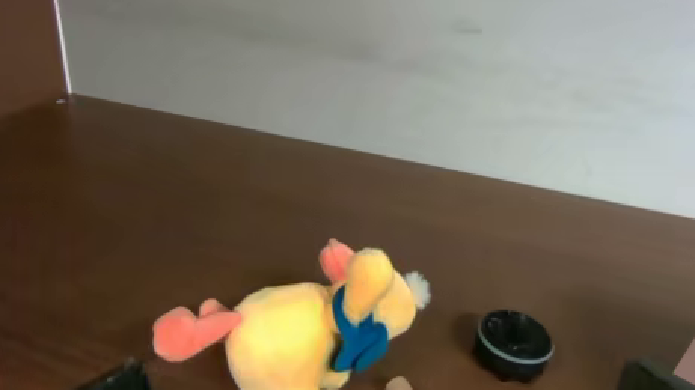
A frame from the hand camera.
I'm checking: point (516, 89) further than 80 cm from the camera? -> no
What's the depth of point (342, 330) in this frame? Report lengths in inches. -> about 10.6 in
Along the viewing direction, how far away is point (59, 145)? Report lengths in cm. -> about 57.1 cm
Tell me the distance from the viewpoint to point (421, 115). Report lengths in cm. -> about 60.0 cm
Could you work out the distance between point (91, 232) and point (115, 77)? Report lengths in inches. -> about 13.4 in
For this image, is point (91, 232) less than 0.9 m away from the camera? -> yes
